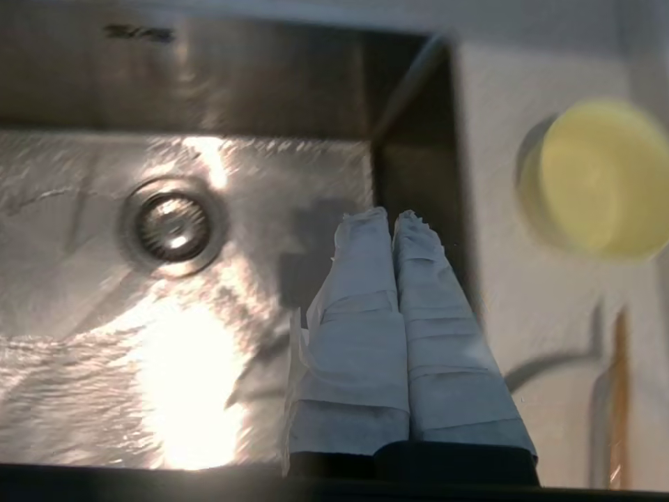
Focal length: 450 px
Checking: how far is the point at [321, 249] from my camera right now?

54.6 cm

I'd like the distance from the camera to the point at [498, 33].

37.4 cm

How far is the point at [479, 213] from me, looking through this camera?

34.2 cm

What's the z-distance of the point at [185, 92] from the camera?

45.3 cm

Camera distance of the point at [256, 332]?

51.6 cm

What depth does the camera see the point at [101, 196] at?

51.1 cm

Depth of the point at [14, 384] from the viewer?

46.0 cm

